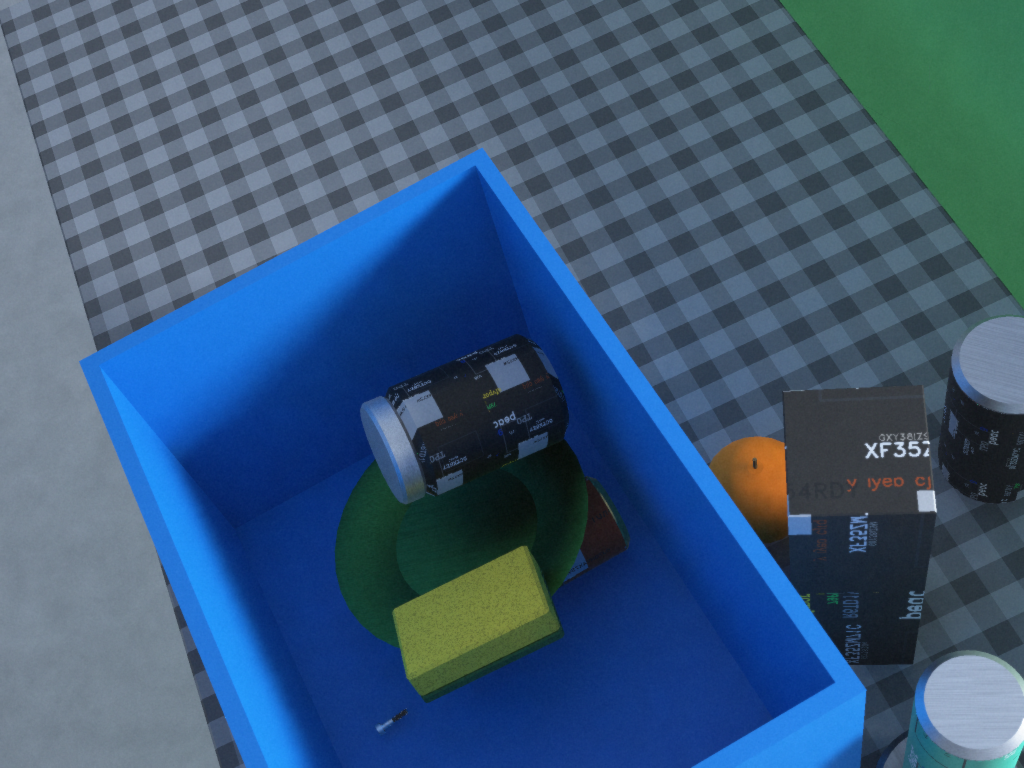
1. How wide is the sponge near <476, 624>, for grasping purposes?
59 mm.
2. How far apart, point to point, are the sponge near <476, 624> and the box near <861, 515>?
227 mm.
3. Width across the jar, please.
67 mm.
4. The sponge near <476, 624> — real length?
90 mm.
5. Estimate the distance between the camera and the bolt.
875 mm.
6. I'd like the real length of the jar, please.
117 mm.
